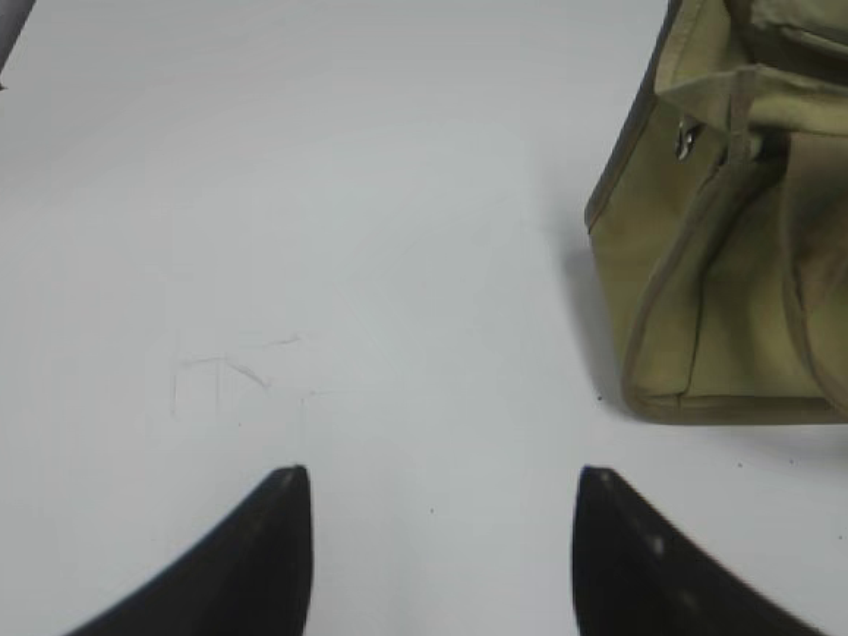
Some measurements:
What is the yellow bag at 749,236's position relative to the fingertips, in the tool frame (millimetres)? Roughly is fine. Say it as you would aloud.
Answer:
one hundred thirty-three millimetres to the right, two millimetres up and two hundred three millimetres forward
